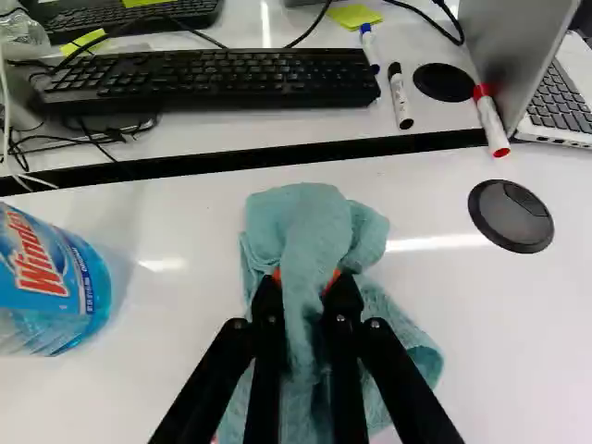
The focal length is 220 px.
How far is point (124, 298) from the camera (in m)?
0.204
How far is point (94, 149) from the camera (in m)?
0.271
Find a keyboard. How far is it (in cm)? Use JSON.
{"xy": [220, 78], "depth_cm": 28.3}
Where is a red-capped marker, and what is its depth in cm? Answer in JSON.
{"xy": [498, 142], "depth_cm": 25.6}
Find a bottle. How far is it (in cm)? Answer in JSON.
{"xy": [54, 277], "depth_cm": 15.4}
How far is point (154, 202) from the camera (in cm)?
24.7
